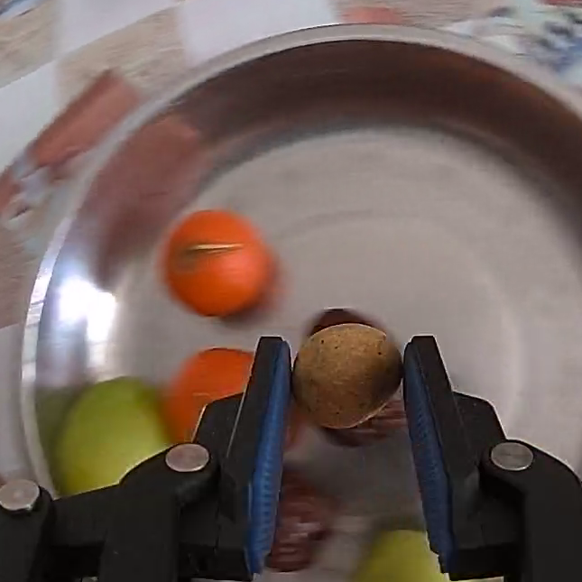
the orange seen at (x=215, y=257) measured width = 3.5cm
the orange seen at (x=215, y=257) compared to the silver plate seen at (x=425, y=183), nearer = the orange
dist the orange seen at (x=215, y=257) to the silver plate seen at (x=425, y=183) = 8.0cm
